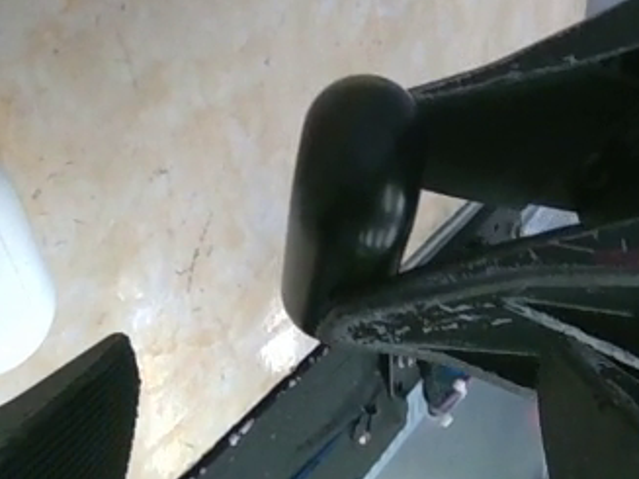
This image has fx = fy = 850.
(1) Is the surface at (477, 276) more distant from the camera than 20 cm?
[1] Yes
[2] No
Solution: 2
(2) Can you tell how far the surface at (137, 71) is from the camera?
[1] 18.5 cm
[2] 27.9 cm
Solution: 2
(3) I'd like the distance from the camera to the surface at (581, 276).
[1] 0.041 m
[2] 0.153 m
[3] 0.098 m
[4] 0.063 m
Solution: 2
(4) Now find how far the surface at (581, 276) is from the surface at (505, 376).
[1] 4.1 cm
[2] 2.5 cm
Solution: 1
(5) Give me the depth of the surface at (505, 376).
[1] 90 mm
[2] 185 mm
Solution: 2
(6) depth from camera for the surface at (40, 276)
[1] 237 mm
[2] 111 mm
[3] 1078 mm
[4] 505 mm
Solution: 1
